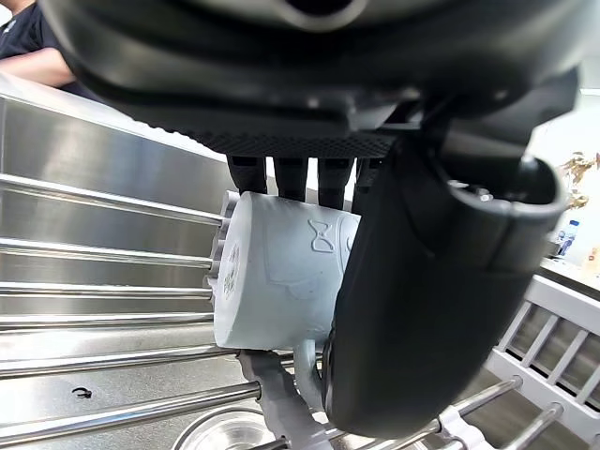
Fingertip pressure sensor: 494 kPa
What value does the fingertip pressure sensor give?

494 kPa

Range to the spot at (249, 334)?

9.6 centimetres

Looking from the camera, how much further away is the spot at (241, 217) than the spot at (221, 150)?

3.3 centimetres

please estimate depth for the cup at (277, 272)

9.4 centimetres

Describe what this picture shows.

A black robotic hand is holding a white cup over a rack of metal bars in a stainless steel sink, with part of a person visible in the background.

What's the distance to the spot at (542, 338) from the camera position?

21.8 centimetres

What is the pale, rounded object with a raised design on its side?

It is a white cup.

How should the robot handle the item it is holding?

Keep a gentle but steady grip so it doesn't slip or get knocked.

